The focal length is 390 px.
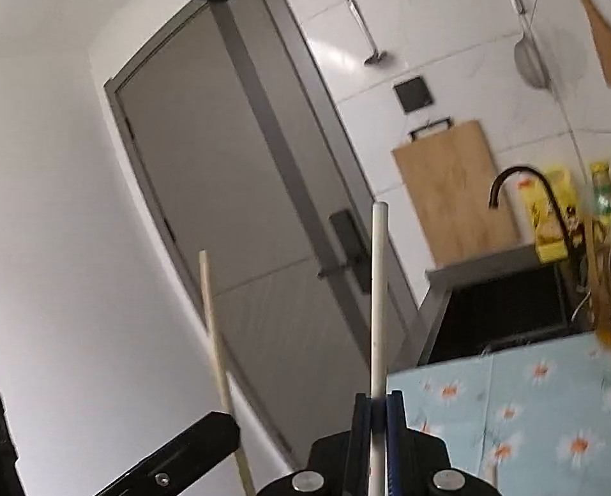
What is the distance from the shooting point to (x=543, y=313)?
898mm

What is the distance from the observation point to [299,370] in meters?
1.511

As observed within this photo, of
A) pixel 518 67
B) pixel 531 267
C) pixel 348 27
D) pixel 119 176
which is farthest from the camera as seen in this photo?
pixel 119 176

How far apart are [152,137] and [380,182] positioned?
969 mm

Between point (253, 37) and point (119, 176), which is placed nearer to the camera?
point (253, 37)

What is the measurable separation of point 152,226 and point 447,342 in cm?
131.4

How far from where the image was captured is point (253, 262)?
144.4 centimetres

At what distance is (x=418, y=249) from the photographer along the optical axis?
1127 millimetres

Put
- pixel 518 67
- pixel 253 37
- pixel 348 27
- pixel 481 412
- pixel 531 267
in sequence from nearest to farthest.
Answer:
1. pixel 481 412
2. pixel 518 67
3. pixel 531 267
4. pixel 348 27
5. pixel 253 37

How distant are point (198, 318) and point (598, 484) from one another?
1.590 m

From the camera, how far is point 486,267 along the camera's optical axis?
100.1 cm

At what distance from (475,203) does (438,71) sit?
0.385 metres

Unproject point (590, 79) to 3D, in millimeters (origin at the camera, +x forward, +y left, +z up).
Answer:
(483, -450, 309)

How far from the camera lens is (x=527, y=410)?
1.419 ft

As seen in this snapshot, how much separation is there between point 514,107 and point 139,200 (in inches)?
57.39

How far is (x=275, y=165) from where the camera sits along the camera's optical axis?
1.282m

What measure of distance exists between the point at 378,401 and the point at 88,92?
6.312 ft

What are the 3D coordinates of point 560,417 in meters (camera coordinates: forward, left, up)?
(0.384, -0.319, -0.209)

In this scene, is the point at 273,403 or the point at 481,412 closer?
the point at 481,412

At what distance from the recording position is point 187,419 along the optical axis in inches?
58.26

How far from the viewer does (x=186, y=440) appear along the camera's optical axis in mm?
136

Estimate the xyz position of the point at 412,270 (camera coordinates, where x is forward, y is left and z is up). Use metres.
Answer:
(1.157, -0.324, -0.067)

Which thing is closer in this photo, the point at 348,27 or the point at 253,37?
the point at 348,27
